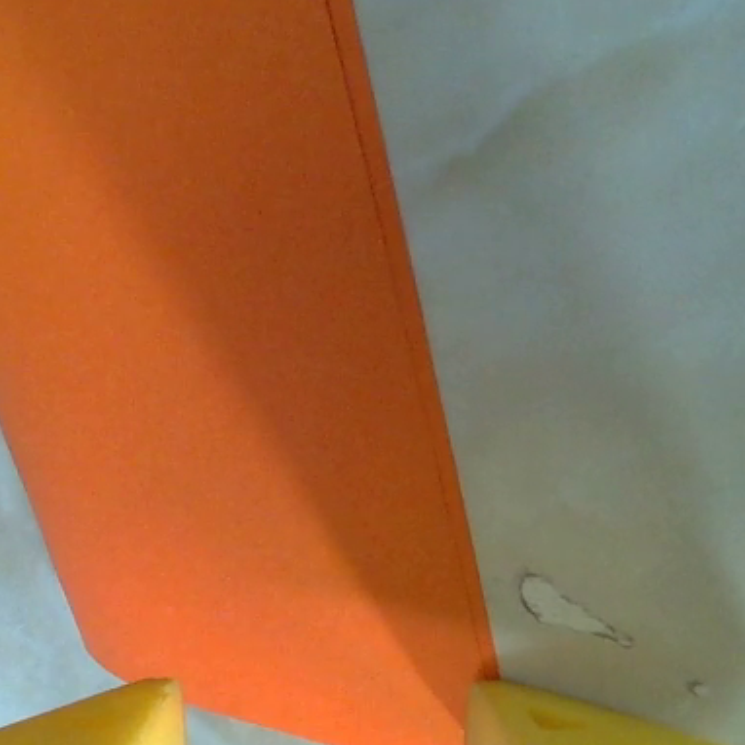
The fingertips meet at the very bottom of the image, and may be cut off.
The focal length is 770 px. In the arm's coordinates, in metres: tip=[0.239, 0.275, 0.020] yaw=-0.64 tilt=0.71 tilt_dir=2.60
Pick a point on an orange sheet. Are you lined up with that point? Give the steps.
Orange sheet: pixel (139, 131)
Spot straight below the gripper: (385, 663)
Gap right in the image ≈ -0.039 m
Gap up in the image ≈ 0.063 m
Image right, in the arm's axes = (cos(yaw), sin(yaw)) = (cos(-0.64), sin(-0.64)) = (0.802, -0.597)
Image up, in the arm's axes = (-sin(yaw), cos(yaw)) = (0.597, 0.802)
Move = gap right · image right + gap up · image up = -0.039 · (0.802, -0.597) + 0.063 · (0.597, 0.802) = (0.006, 0.074) m
Goal = tip + move = (0.239, 0.275) + (0.006, 0.074) = (0.245, 0.349) m
Distance to move = √(0.006² + 0.074²) = 0.074 m
Lined up (within 0.02 m)? 0.074 ≥ 0.02, so no
